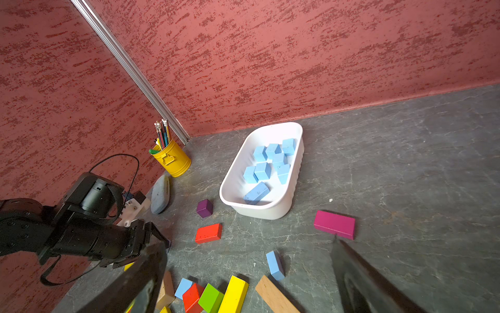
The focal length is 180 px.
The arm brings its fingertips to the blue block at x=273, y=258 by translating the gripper 0.04 m right, 0.18 m down and 0.12 m forward.
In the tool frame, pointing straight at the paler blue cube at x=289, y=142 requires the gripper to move down.
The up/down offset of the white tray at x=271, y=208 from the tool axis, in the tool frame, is 0.14 m down.
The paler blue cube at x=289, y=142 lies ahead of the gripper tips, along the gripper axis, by 0.37 m.
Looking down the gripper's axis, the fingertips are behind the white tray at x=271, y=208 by 0.19 m.
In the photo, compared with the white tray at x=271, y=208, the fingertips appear lower.
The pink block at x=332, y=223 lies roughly 0.25 m from the fingertips.
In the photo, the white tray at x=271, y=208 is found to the right of the gripper.
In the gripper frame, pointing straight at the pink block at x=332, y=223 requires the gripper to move down.
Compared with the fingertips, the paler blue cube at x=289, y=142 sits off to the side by 0.11 m right.
